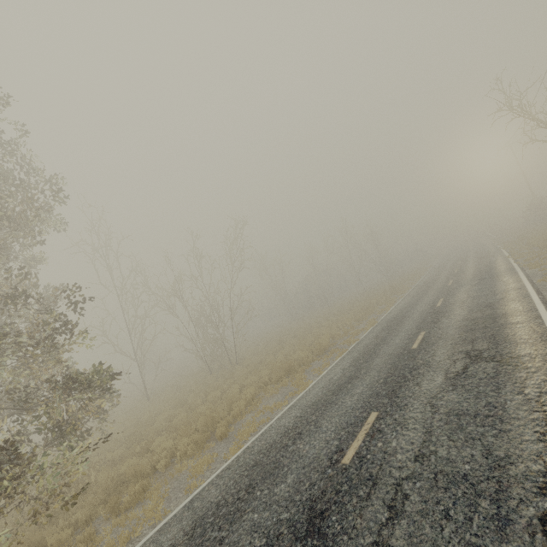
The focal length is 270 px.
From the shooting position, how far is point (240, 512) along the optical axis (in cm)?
510

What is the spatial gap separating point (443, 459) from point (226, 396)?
11297 mm

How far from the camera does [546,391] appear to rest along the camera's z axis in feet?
16.7

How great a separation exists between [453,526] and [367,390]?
4620 mm

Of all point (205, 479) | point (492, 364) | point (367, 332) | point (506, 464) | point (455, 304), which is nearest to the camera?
point (506, 464)

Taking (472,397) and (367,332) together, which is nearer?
(472,397)

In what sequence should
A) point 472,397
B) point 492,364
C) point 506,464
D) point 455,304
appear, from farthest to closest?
point 455,304 > point 492,364 > point 472,397 > point 506,464

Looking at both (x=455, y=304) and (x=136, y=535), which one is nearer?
(x=136, y=535)

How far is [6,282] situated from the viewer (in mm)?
11016

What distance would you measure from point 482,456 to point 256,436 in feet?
19.1

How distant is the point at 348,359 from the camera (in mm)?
11812

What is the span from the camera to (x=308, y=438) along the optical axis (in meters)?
6.66

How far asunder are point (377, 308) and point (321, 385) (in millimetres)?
14447

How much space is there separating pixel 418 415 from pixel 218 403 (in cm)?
1030

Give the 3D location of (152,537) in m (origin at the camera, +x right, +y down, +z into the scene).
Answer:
(-2.46, 5.37, 5.57)

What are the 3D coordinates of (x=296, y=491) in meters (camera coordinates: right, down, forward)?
(0.42, 4.00, 5.04)

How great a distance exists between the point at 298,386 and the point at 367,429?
555 cm

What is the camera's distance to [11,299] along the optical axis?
24.5ft

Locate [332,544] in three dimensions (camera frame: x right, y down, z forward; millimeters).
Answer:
(809, 3694, 3723)

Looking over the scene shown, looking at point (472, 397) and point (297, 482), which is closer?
point (297, 482)

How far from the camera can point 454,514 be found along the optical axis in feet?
11.5

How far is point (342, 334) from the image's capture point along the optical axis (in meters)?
18.3

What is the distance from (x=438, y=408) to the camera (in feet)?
18.8
